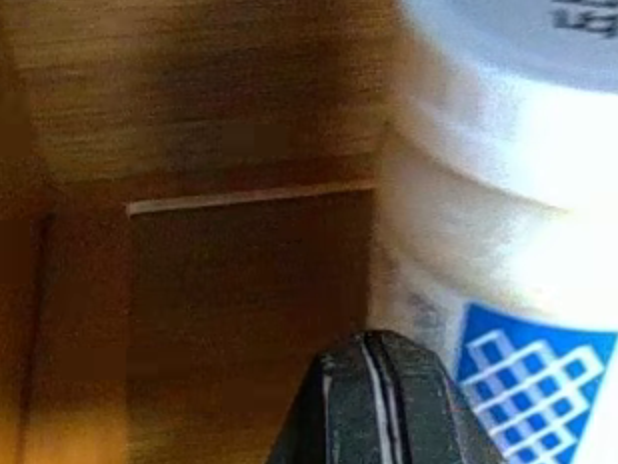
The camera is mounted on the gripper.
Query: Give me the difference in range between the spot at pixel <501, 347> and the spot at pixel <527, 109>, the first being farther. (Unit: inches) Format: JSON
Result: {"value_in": 1.0}
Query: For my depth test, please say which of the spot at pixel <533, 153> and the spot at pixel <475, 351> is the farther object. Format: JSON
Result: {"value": "spot at pixel <475, 351>"}
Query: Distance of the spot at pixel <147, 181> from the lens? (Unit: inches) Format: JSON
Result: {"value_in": 9.8}
